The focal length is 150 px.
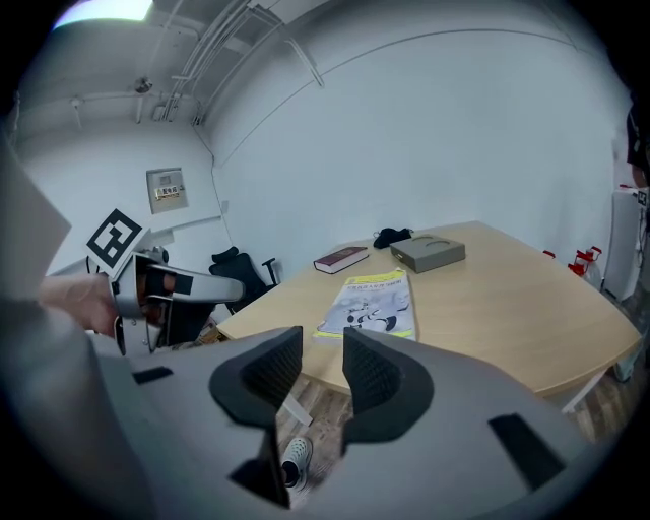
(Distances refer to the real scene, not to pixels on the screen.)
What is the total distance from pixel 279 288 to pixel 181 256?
1.667 metres

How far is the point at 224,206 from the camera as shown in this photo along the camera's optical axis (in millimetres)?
1790

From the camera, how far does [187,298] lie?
0.119 metres

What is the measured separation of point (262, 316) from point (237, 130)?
202.4cm

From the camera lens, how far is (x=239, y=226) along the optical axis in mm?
1785

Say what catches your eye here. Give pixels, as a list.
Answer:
- wall plate [168,189]

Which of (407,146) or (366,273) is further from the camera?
(407,146)

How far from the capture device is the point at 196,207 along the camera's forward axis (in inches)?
61.24

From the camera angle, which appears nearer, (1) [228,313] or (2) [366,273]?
(2) [366,273]

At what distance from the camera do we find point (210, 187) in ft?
5.573

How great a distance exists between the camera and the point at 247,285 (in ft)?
5.559

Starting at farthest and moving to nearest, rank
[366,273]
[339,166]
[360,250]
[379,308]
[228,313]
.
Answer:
[228,313] → [339,166] → [360,250] → [366,273] → [379,308]

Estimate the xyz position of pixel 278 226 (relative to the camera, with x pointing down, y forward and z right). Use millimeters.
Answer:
(-280, 1471, -451)

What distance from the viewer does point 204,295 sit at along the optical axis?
0.129 metres

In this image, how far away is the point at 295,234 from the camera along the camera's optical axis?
1402 millimetres

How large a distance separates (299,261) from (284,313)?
42.60 inches

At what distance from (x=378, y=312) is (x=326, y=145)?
1167mm

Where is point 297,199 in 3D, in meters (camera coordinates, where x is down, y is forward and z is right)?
(-0.480, 1.268, -0.235)
